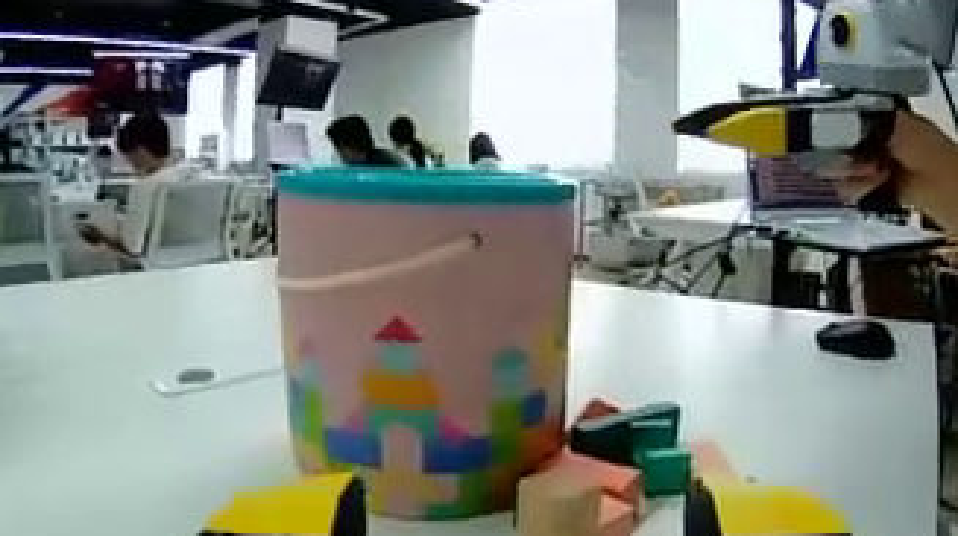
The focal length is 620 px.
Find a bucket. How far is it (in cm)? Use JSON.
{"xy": [426, 279], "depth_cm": 32.0}
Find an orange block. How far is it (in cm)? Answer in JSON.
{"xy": [616, 514], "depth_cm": 29.4}
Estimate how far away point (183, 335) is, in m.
0.65
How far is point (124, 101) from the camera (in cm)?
298.5
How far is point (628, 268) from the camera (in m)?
4.58
